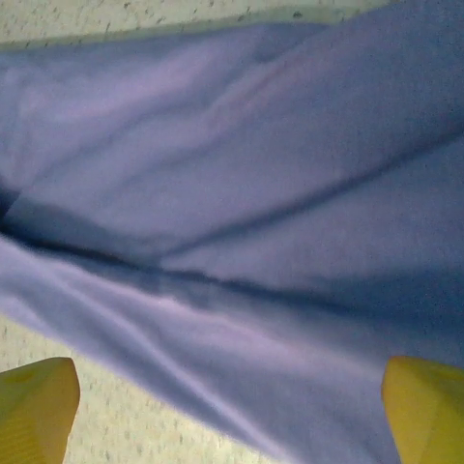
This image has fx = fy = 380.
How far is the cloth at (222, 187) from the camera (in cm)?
19.0
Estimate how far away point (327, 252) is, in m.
0.160
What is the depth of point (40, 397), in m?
0.077
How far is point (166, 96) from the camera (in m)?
0.204
